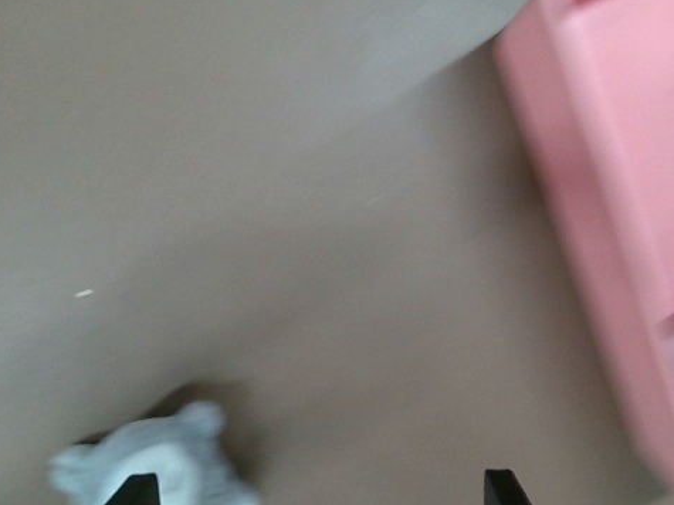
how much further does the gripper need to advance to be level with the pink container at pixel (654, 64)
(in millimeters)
180 mm.
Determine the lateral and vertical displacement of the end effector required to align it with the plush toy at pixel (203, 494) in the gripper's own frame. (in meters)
Left: 0.083 m and down: 0.090 m.
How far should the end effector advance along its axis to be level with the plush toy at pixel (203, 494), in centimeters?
16.2 cm.
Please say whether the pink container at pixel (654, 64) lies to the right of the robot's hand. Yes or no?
Yes.
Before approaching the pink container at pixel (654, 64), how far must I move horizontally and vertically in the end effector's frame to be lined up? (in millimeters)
Right: 189 mm and up: 169 mm.
